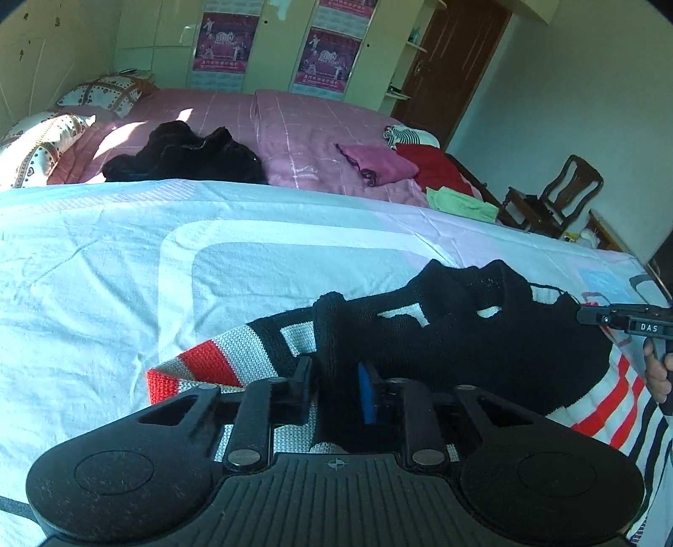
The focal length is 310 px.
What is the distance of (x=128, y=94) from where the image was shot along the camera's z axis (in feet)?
3.13

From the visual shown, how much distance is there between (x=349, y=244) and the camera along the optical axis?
25.4 cm

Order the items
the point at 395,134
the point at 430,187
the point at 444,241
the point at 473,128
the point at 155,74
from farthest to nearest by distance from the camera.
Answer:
the point at 473,128 → the point at 155,74 → the point at 395,134 → the point at 430,187 → the point at 444,241

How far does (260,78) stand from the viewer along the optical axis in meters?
1.81

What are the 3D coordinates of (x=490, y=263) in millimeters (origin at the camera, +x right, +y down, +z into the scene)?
(157, -29, 296)

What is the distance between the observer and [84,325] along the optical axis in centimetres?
13.9

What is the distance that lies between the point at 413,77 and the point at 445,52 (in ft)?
1.46

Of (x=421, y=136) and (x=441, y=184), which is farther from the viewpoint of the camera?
(x=421, y=136)

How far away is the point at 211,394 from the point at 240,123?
129.1 cm

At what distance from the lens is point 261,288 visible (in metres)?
0.20

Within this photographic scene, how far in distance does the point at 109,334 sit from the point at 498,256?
0.37 metres

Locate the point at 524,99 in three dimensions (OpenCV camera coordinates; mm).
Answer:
(1778, -1821, 2182)

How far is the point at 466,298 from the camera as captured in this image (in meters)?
0.24

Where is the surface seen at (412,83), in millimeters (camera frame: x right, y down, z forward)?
(732, -1998, 2489)

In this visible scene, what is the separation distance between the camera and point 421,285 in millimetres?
234

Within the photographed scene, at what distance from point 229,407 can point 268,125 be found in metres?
1.20

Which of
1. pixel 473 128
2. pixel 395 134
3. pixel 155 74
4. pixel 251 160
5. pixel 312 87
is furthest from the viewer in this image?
pixel 473 128

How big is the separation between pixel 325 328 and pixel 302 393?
0.210 ft

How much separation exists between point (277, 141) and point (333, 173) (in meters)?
0.25

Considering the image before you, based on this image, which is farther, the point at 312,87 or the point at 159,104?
the point at 312,87

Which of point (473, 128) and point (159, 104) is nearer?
point (159, 104)

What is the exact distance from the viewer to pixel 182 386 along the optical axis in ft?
0.42

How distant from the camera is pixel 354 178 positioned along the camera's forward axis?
91.0 centimetres
